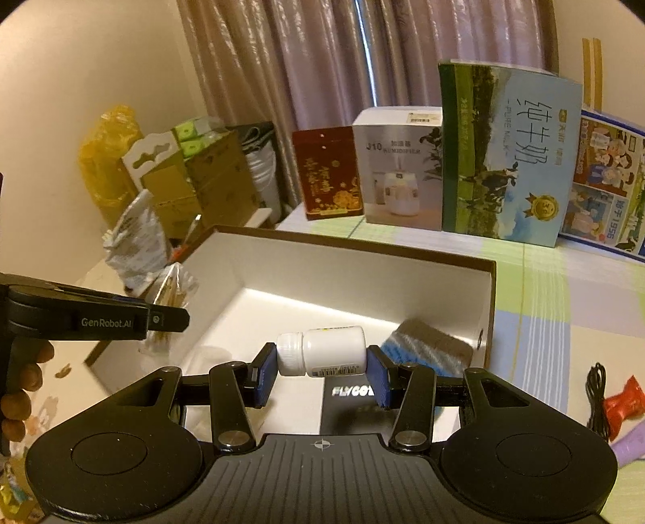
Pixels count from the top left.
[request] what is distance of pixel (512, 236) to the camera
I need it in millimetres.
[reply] 411 mm.
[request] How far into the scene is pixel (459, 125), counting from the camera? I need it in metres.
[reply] 0.337 m.
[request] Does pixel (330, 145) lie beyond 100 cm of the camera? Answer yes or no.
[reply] No.
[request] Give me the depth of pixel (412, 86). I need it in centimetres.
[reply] 103.6 cm.
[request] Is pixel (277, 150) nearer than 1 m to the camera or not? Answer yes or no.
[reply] No.
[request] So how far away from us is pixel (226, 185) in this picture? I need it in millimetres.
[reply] 1094 mm.
